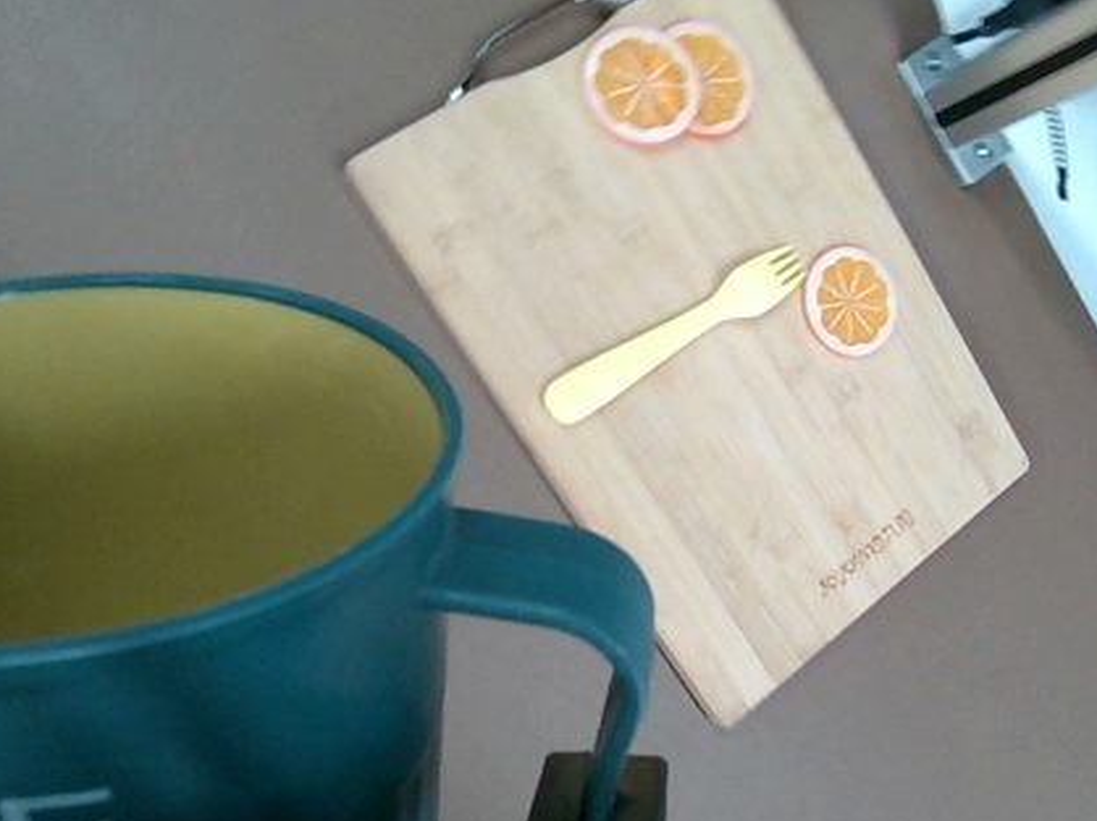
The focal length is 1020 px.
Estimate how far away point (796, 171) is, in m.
0.533
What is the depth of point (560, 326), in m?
0.487
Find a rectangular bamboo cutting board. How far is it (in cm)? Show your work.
Pixel: (778, 473)
Edge pixels: (546, 63), (891, 587)
Size in the image = sqrt((891 - 546)^2 + (587 - 63)^2) = 627 px
True size ≈ 32.2 cm
Distance = focal length * true size / size in the image = 1020 * 32.2 / 627 = 52.4 cm
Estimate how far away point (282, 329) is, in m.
0.139
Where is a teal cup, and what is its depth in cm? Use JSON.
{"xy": [148, 552], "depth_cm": 15.1}
